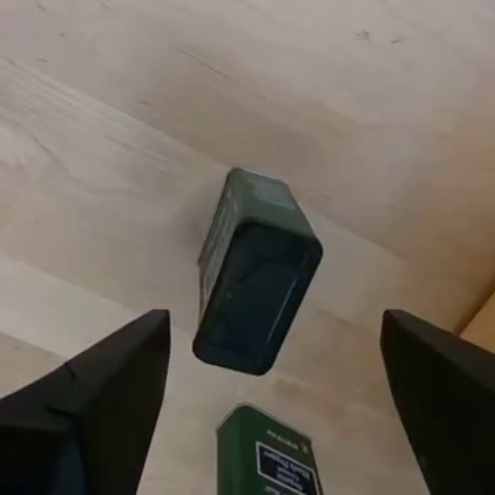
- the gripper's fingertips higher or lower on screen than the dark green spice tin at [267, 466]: higher
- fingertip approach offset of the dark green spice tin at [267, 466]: 8.8 centimetres
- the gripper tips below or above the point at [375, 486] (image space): above
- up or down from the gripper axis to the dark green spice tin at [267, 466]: down
